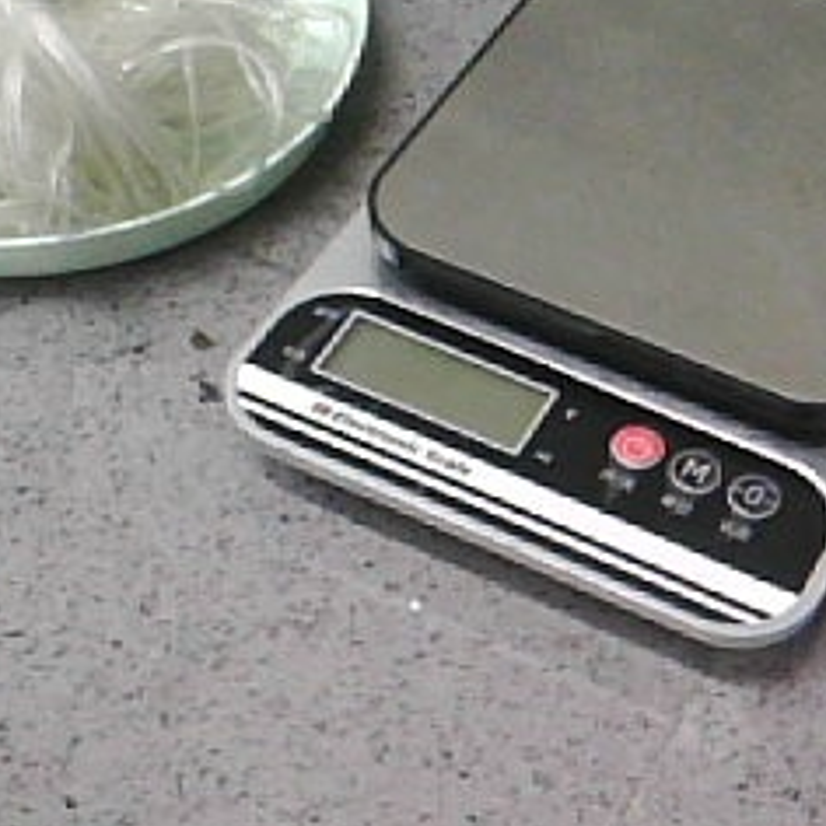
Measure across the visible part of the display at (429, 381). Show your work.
True size ≈ 5.3 cm
Opposite edges: (334, 343), (536, 424)
Size in pixels = √((536 - 334)² + (424 - 343)²) = 218 px
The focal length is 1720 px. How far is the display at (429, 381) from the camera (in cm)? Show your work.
Depth = focal length · true size / size in pixels = 1720 · 5.3 / 218 = 41.8 cm
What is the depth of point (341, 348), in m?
0.404
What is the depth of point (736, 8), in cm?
45.9
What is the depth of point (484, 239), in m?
0.408
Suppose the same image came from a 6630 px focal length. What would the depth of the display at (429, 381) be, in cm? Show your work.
Depth = focal length · true size / size in pixels = 6630 · 5.3 / 218 = 161.2 cm
